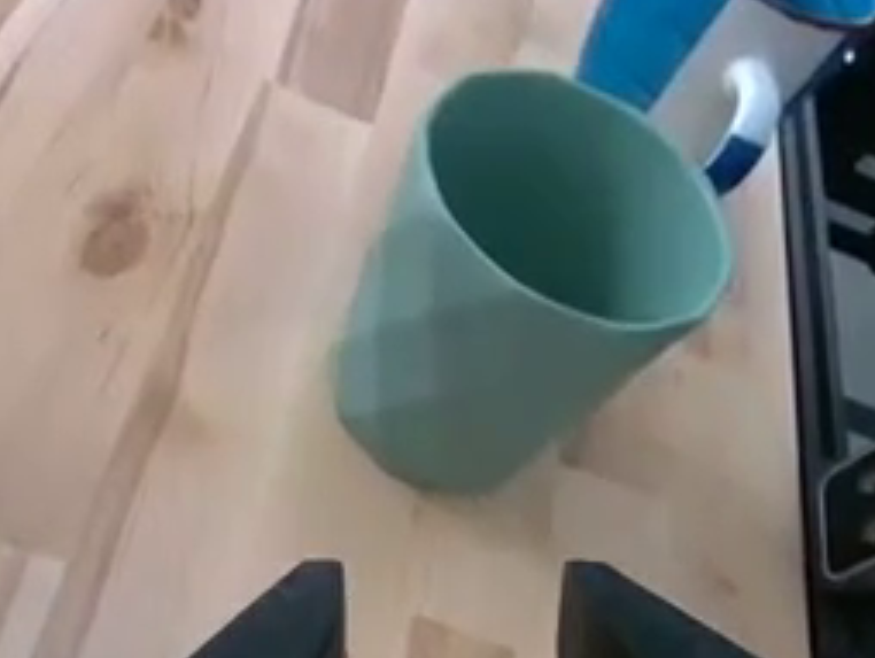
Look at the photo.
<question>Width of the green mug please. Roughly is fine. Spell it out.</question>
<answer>eight centimetres</answer>
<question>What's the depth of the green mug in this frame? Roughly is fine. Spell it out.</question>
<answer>thirty-three centimetres</answer>
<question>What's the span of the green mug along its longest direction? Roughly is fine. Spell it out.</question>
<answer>twelve centimetres</answer>
